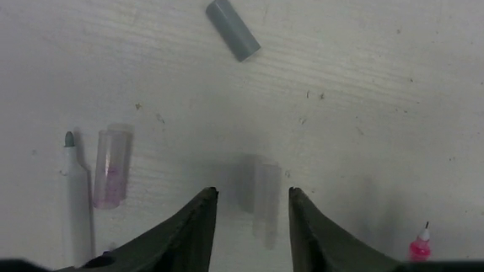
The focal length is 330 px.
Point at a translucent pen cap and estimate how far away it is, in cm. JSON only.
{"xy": [110, 184], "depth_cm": 16.5}
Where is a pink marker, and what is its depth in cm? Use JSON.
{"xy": [418, 250], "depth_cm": 14.4}
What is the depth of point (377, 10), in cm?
17.3
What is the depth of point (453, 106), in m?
0.190
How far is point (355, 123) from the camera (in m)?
0.183
